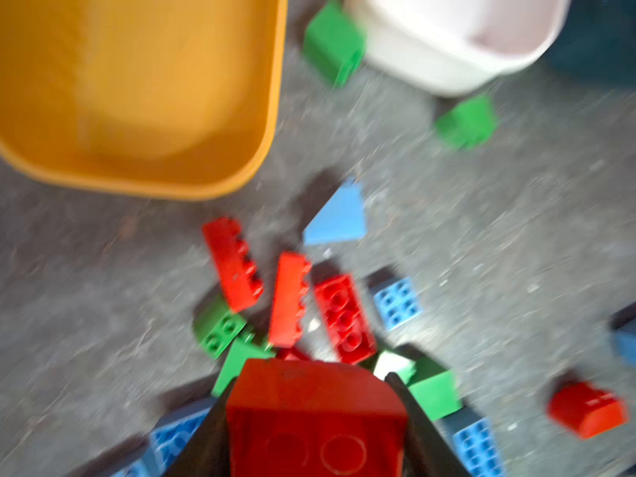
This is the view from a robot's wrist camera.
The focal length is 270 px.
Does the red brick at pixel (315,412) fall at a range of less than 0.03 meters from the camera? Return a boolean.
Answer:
False
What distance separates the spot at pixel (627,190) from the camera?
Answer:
0.287 meters.
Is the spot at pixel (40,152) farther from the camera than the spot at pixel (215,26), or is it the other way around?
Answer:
The spot at pixel (215,26).
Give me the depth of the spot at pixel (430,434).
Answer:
0.068 meters.
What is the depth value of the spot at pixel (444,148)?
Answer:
0.255 meters.
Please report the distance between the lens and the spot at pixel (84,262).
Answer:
0.207 meters.
